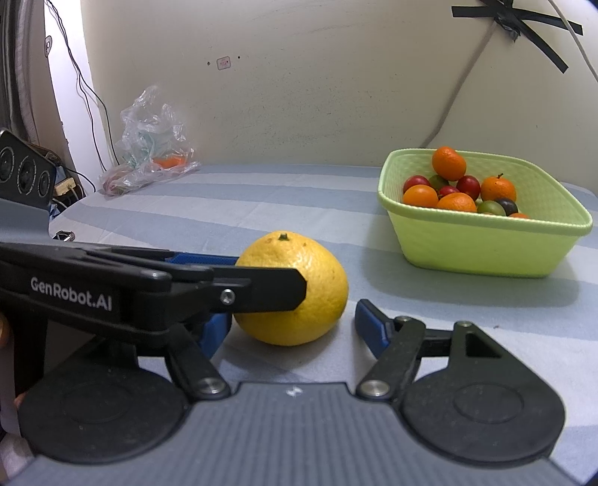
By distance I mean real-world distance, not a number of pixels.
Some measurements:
From the spot at pixel (x=300, y=220) to the spot at pixel (x=286, y=203) it is 5 cm.
As the crow flies, the spot at pixel (x=346, y=338) to the spot at pixel (x=273, y=323) is 6 cm.
The direct distance between the spot at pixel (x=117, y=234) and the spot at pixel (x=501, y=123) works out to 58 cm.
The spot at pixel (x=286, y=203) lies at roughly 33 cm from the camera.
The spot at pixel (x=273, y=323) is at a depth of 12 cm.
For the spot at pixel (x=117, y=234) versus the spot at pixel (x=346, y=338), the deeper object is the spot at pixel (x=117, y=234).
In this photo, of the spot at pixel (x=433, y=260) and the spot at pixel (x=300, y=220), the one closer to the camera is the spot at pixel (x=433, y=260).
The z-distance from the camera to the spot at pixel (x=501, y=123) is 30 cm.
